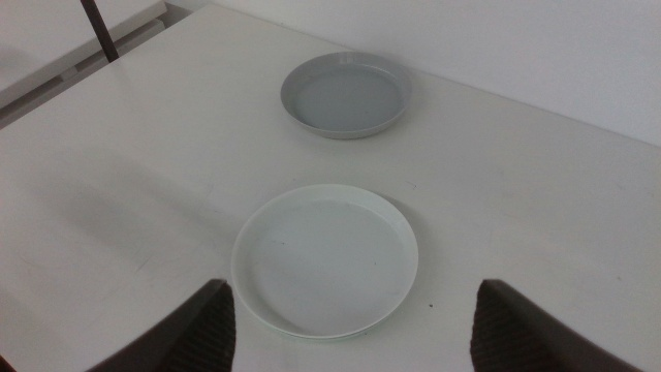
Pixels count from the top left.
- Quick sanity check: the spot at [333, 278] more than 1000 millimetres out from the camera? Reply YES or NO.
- NO
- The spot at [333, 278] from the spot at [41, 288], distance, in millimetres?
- approx 301 millimetres
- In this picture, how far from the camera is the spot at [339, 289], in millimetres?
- 453 millimetres or so.
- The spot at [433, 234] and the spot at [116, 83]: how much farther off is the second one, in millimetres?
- by 236 millimetres
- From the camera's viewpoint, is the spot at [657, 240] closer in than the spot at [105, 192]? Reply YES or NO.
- YES
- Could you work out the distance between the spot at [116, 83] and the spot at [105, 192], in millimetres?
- They're about 239 millimetres apart.
